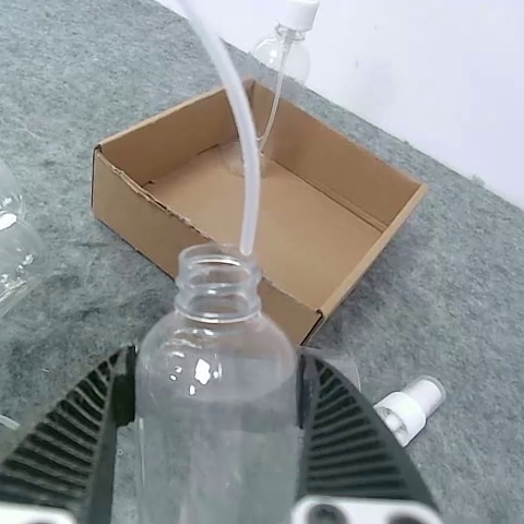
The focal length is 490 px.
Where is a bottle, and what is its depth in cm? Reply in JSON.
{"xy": [215, 365], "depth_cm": 11.7}
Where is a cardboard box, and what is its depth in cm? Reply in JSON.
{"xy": [334, 202], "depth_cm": 38.1}
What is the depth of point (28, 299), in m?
0.271
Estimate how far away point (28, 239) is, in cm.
29.6
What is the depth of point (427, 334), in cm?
32.0
